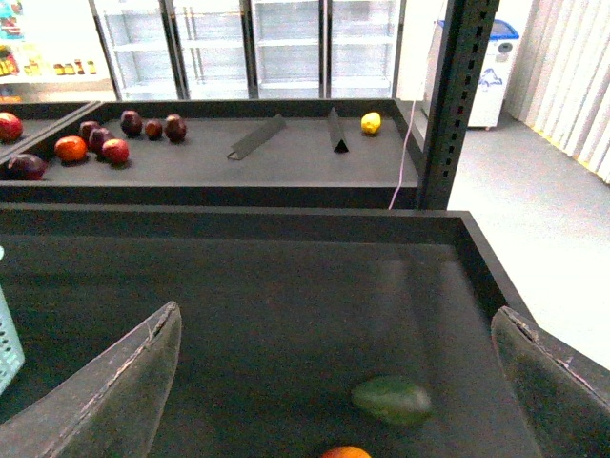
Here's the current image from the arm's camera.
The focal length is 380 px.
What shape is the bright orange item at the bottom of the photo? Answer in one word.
Round
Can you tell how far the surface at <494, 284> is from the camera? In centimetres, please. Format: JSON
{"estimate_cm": 61.1}
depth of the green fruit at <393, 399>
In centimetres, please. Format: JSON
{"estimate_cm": 45.8}
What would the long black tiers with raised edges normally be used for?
They are normally used for holding and displaying goods.
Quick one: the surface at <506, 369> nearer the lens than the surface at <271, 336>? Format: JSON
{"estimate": true}
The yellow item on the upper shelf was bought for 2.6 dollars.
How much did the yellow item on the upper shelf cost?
2.6 dollars
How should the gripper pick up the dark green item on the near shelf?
Gently, around its middle
